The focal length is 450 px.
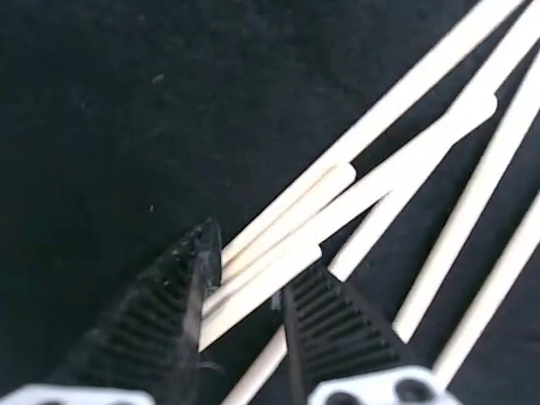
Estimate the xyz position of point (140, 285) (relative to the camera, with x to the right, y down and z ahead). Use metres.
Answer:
(-0.029, 0.019, 0.101)

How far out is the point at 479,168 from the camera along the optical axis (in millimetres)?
112

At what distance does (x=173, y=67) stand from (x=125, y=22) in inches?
0.52

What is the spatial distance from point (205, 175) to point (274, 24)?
0.039 m

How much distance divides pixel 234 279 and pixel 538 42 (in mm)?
92

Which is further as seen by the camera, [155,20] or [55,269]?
[55,269]

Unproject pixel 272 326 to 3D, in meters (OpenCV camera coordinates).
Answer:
(0.001, 0.036, 0.131)

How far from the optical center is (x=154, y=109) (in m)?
0.104

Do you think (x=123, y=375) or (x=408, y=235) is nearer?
(x=123, y=375)

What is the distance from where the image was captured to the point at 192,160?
0.359ft

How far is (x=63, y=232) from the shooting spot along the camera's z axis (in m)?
0.117

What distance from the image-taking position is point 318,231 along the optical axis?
11.6 centimetres

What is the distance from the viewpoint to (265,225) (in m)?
0.117

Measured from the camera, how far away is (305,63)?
0.100 meters

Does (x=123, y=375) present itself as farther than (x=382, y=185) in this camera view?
No

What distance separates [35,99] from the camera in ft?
0.336

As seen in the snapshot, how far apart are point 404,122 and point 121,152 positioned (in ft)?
0.224

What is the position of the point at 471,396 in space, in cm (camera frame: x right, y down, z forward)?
(6.4, 6.2, 14.6)

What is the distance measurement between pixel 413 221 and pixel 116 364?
0.078 m

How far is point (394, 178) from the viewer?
11.1 cm
